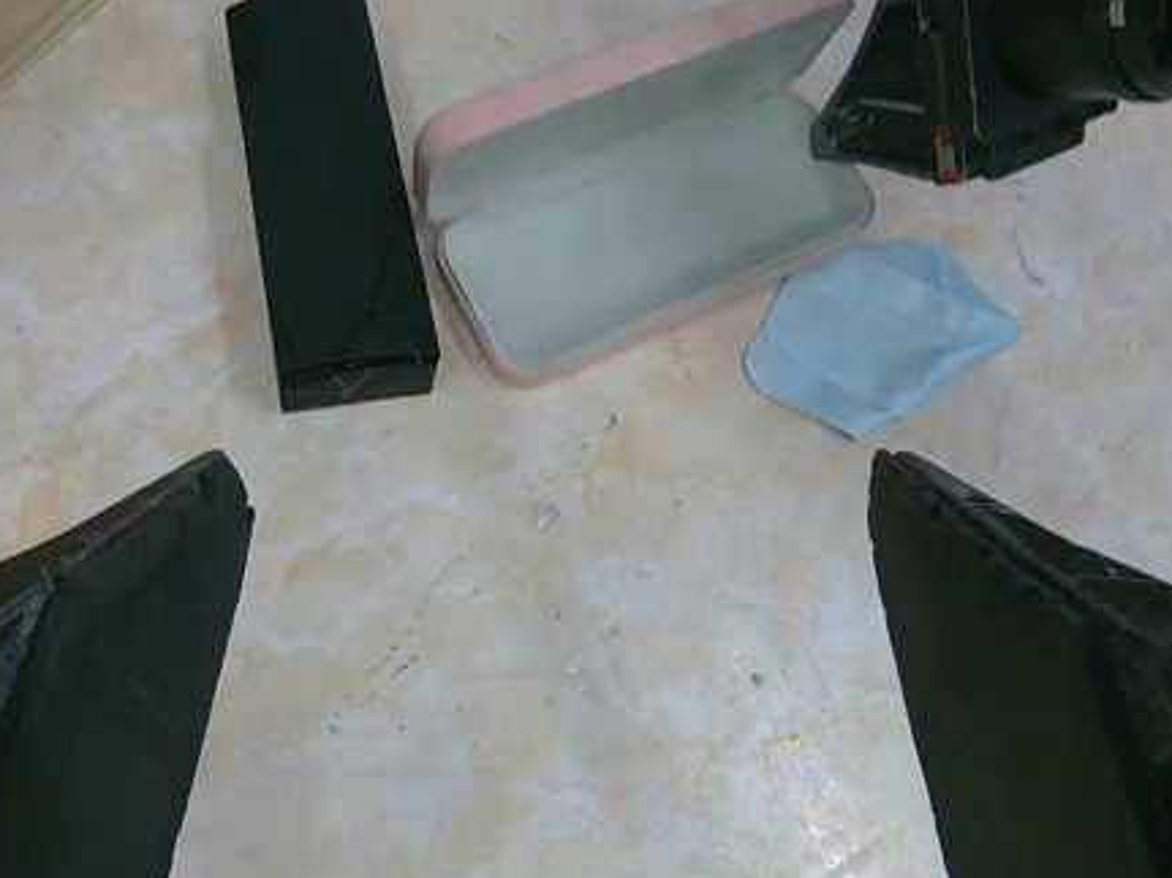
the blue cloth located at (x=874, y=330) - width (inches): 2.6
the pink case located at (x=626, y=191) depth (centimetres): 41.5
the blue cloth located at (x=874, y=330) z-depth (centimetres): 41.5
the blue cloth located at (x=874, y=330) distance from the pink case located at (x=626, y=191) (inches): 4.4
